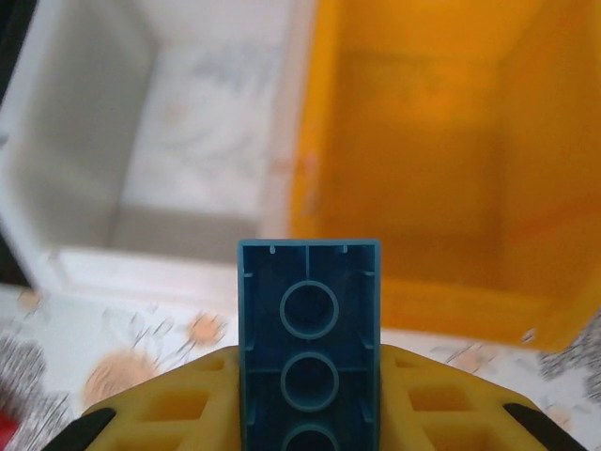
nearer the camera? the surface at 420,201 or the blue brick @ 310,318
the blue brick @ 310,318

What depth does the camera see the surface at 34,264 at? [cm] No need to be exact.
approx. 16 centimeters

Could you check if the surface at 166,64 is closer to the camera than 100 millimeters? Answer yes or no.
no

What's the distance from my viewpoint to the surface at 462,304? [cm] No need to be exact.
approx. 15 centimeters

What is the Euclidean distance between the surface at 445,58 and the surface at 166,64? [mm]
approx. 178 millimeters

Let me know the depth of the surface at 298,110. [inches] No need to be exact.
approx. 5 inches

